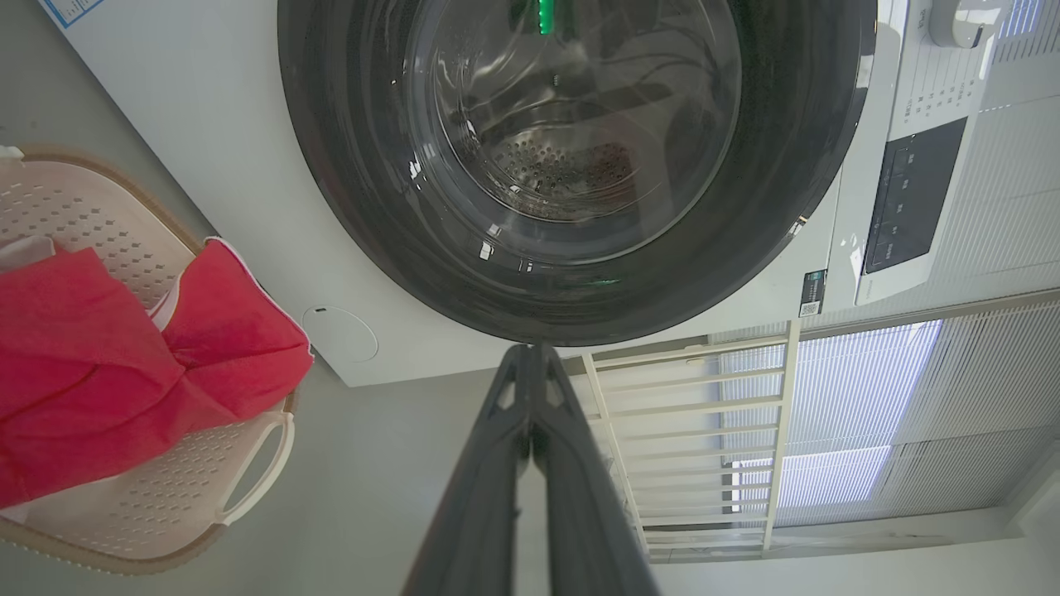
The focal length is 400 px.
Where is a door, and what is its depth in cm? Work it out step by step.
Location: (373, 216)
Opposite edges: (312, 173), (835, 173)
Size in the image = 835 − 312 = 523 px
Real size ≈ 45.3 cm
Depth = focal length × real size / size in the image = 400 × 45.3 / 523 = 34.6 cm
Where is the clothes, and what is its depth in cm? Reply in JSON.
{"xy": [100, 348], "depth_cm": 24.2}
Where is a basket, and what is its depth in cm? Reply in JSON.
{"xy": [166, 471], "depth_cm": 32.3}
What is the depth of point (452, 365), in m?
0.56
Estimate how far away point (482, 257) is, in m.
0.42
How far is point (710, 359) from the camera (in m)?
1.53
